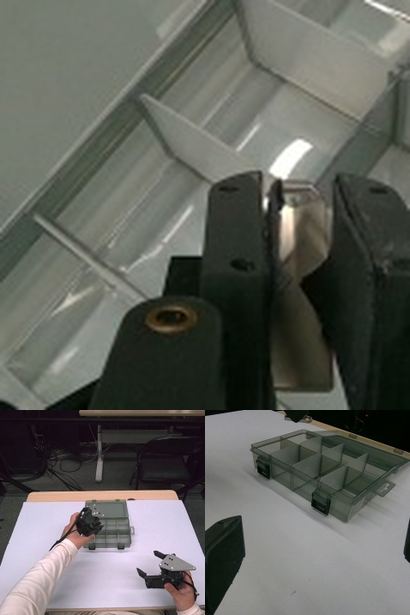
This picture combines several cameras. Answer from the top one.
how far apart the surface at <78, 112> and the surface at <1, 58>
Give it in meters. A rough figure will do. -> ~0.05 m
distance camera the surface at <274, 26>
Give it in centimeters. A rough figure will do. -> ~20 cm
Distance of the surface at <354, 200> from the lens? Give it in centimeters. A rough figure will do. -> ~9 cm
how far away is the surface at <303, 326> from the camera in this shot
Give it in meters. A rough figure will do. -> ~0.09 m
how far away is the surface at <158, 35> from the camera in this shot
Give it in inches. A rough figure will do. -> ~10 in
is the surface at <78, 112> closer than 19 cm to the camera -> no
